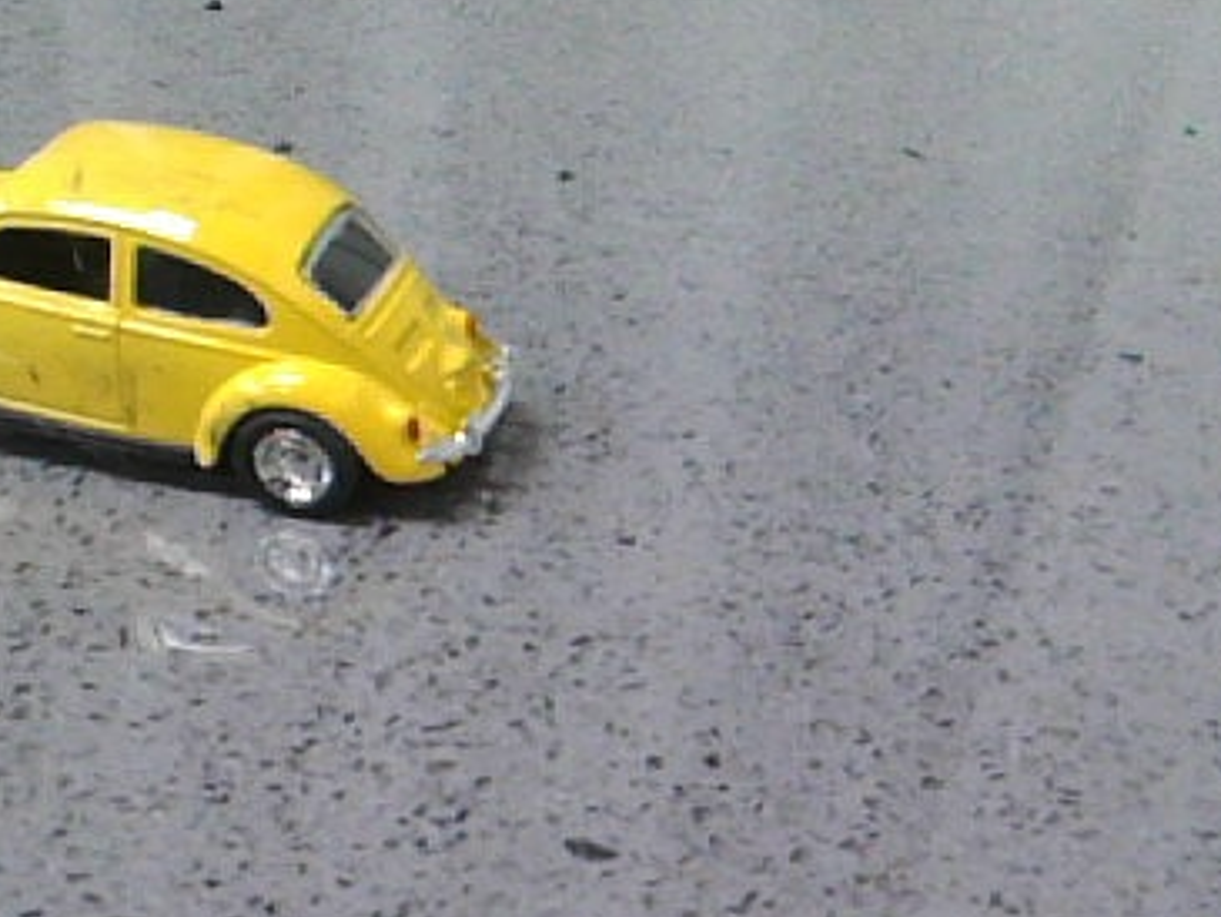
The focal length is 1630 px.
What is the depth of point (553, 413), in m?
0.28
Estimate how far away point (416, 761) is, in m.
0.20
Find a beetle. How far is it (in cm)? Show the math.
Position in the image: (132, 309)
Endpoints: (107, 437), (172, 129)
Apparent size = sqrt((172 - 107)^2 + (437 - 129)^2) = 315 px
True size ≈ 4.7 cm
Depth = focal length * true size / apparent size = 1630 * 4.7 / 315 = 24.3 cm
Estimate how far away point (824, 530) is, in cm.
25.8
